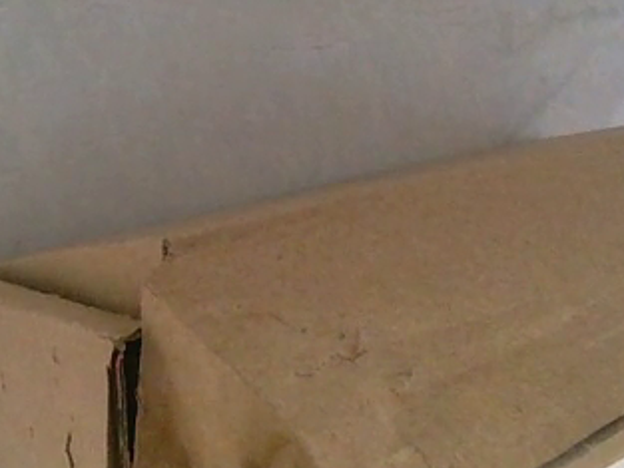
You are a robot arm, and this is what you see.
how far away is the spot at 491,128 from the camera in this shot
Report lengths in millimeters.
Looks like 363 millimeters.
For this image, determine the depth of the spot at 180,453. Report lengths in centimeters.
It's roughly 10.5 centimeters from the lens.
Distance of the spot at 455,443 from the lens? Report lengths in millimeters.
The spot at 455,443 sits about 79 millimeters away.
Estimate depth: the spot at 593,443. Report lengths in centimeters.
Around 8.1 centimeters.
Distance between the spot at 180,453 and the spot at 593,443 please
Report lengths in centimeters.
They're about 5.3 centimeters apart.
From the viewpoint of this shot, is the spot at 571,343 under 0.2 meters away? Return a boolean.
True
